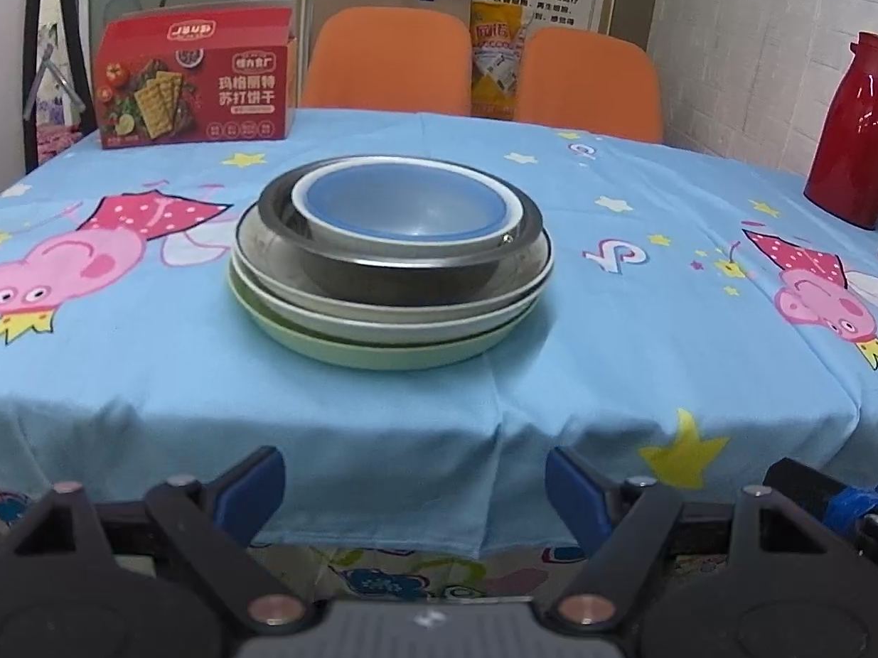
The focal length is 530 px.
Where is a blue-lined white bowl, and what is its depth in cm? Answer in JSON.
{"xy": [376, 205], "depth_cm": 28.6}
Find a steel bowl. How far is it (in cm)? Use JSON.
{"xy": [352, 275], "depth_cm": 22.5}
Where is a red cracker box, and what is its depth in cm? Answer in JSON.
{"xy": [195, 73], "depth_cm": 48.2}
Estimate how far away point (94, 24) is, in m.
1.29
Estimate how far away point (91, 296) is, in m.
0.27
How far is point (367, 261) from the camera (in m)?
0.22
